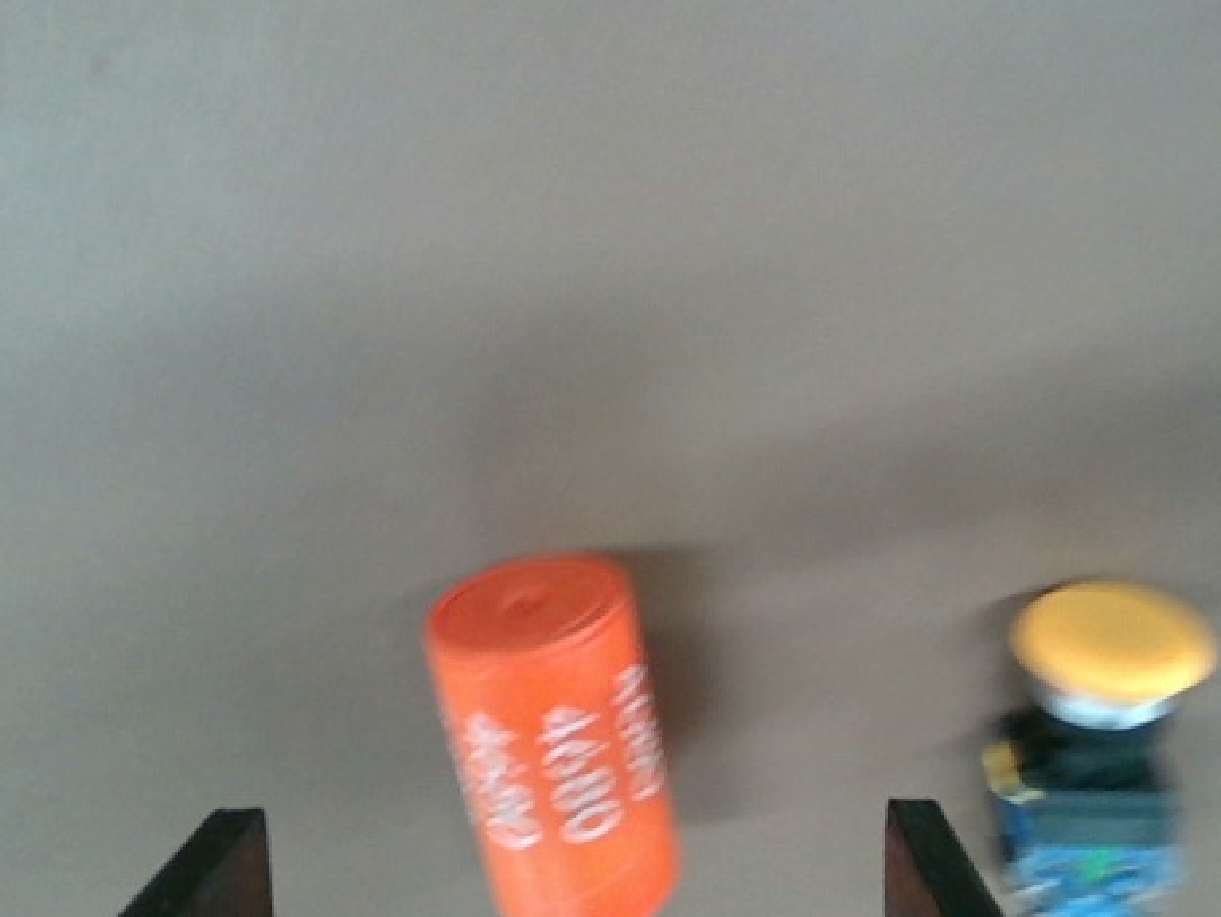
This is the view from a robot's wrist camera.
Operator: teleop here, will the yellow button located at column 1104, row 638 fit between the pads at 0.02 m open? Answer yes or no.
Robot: No
